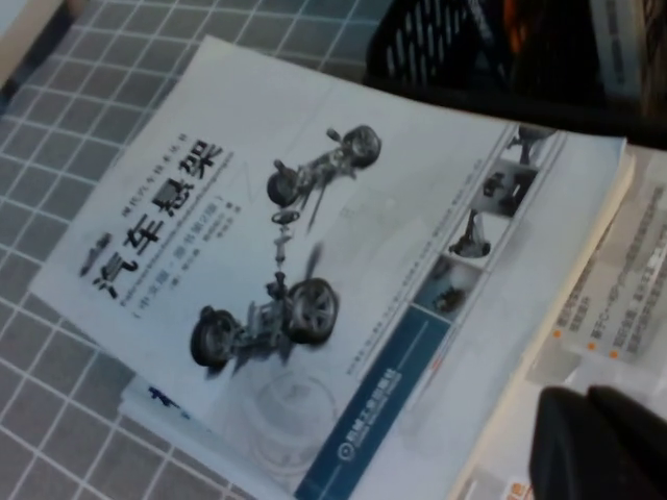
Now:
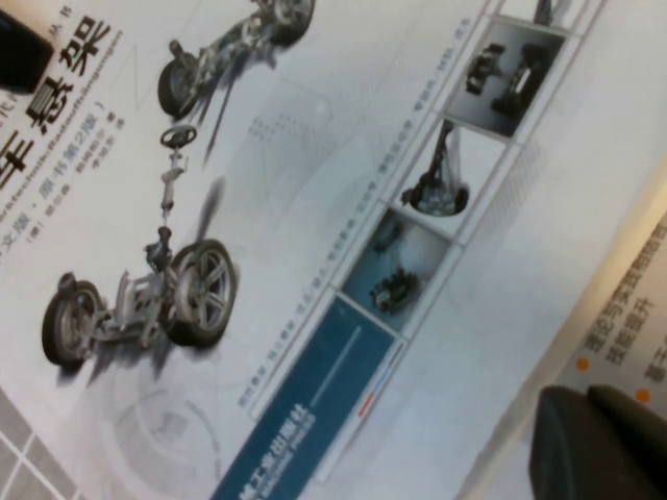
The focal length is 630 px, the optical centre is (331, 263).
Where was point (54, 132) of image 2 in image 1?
[181, 215]
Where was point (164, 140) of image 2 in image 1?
[274, 219]
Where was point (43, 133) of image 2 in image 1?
[171, 216]
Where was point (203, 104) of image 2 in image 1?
[303, 198]
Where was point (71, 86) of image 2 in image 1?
[192, 186]
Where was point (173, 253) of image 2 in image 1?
[288, 288]
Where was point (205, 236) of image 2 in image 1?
[312, 277]
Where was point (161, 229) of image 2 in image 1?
[277, 273]
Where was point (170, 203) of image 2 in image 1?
[282, 257]
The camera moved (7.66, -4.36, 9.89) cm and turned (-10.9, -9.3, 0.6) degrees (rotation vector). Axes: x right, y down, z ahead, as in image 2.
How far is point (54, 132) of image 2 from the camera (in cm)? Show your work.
Same point in image 1: (181, 215)
Lens distortion: small
Corrected for the turn = (181, 215) rotated by (10.9, 9.3, -0.6) degrees = (282, 95)
Disparity in x = 282 - 54 = 228 px
Pixels from centre = 282 - 331 = -49 px
Depth = (focal length · move right - pixels from centre · move ahead) / disparity = (630 · 7.66 - (-49) · 9.89) / 228 = (4825.8 - (-484.61)) / 228 = 5310.41 / 228 = 23.3 cm
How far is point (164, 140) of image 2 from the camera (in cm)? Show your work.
Same point in image 1: (274, 219)
Lens distortion: small
Corrected for the turn = (274, 219) rotated by (10.9, 9.3, -0.6) degrees = (376, 95)
Disparity in x = 376 - 164 = 212 px
Pixels from centre = 376 - 331 = 45 px
Depth = (focal length · move right - pixels from centre · move ahead) / disparity = (630 · 7.66 - 45 · 9.89) / 212 = (4825.8 - 445.05) / 212 = 4380.75 / 212 = 20.7 cm
